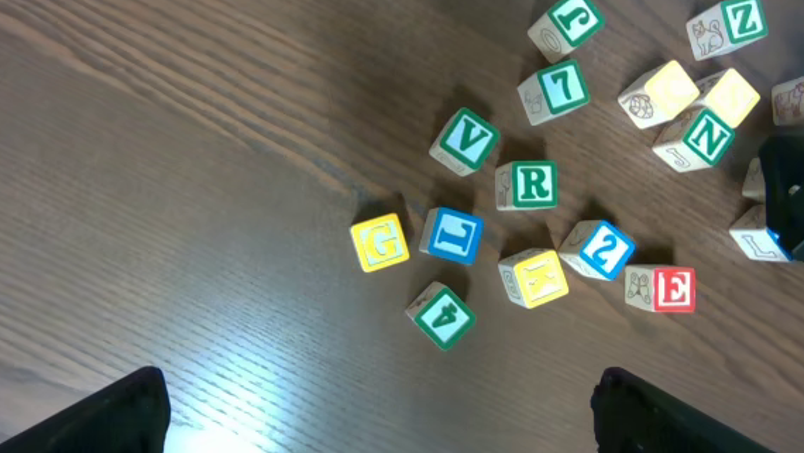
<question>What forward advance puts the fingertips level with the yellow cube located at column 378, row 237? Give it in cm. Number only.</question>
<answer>18.1</answer>
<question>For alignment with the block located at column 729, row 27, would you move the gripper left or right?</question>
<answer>right</answer>
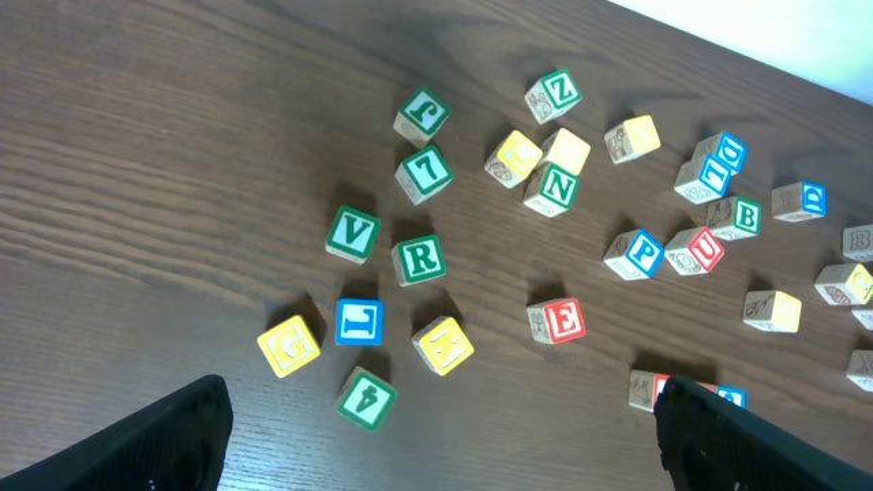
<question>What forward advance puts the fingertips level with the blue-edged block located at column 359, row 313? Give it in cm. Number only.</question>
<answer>17.6</answer>
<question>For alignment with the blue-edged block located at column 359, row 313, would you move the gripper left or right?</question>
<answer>left</answer>
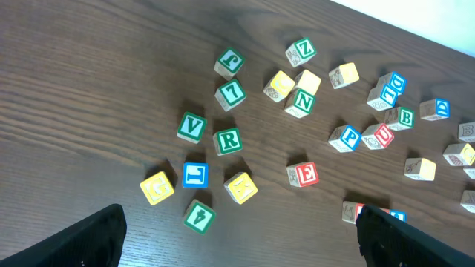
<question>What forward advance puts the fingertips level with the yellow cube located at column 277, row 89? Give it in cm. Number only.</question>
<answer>26.5</answer>
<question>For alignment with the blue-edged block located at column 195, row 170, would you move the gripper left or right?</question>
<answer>left</answer>
